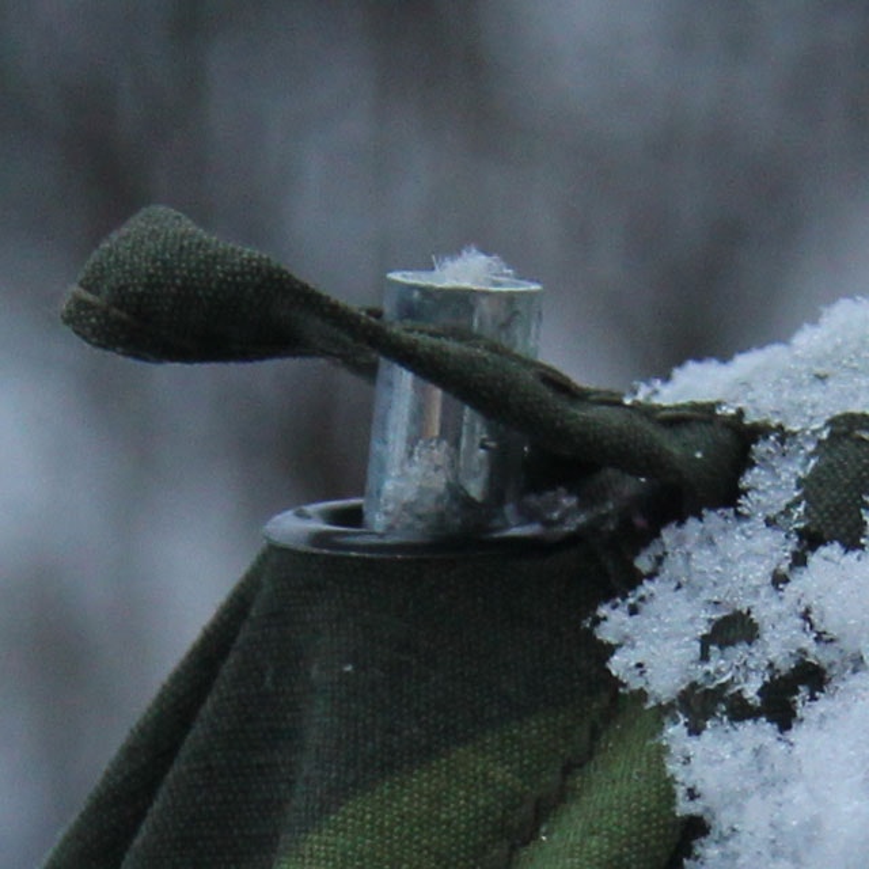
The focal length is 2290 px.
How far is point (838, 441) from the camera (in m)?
0.18
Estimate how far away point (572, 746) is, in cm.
17.8
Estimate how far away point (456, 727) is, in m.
0.18
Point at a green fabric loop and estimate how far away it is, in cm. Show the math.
Position in the image: (291, 315)
Opposite edges: (90, 266), (742, 462)
Apparent span = sqrt((742 - 90)^2 + (462 - 266)^2) = 681 px
Real span: about 5.2 cm
Depth = focal length * real span / apparent span = 2290 * 5.2 / 681 = 17.5 cm
